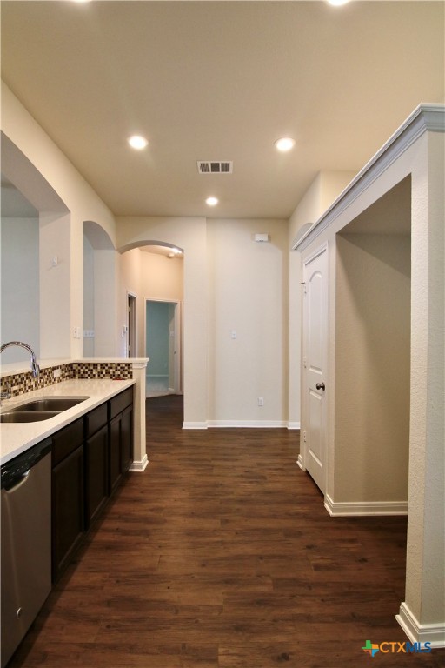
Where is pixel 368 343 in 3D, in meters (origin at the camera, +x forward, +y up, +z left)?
(2.35, -0.07, -1.08)

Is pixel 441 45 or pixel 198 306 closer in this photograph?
pixel 441 45

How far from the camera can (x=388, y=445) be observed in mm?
2350

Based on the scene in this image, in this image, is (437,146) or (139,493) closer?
(437,146)

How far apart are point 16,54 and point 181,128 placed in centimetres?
113

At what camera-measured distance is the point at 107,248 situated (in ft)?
14.9

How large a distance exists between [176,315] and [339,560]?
239 inches

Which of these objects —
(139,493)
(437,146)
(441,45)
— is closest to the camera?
(437,146)

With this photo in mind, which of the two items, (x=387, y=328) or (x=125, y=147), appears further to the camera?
(x=125, y=147)

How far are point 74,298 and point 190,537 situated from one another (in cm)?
243

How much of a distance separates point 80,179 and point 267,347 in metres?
3.18

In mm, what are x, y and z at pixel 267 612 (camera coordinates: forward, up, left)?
(1525, -1346, -216)

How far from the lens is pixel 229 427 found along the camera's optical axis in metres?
4.66

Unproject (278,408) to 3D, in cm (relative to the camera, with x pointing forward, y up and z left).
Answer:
(474, -112, -84)

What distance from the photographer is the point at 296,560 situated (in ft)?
6.18

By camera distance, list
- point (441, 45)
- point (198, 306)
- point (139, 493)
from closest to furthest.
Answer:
point (441, 45)
point (139, 493)
point (198, 306)

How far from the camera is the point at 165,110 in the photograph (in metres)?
2.38

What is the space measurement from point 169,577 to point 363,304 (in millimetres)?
2146

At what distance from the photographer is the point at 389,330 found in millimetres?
2354

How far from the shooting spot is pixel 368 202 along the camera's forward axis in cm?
181

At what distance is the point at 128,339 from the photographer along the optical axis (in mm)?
5867

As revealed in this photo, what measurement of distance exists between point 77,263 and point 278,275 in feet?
9.08

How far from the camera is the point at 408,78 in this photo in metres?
2.09
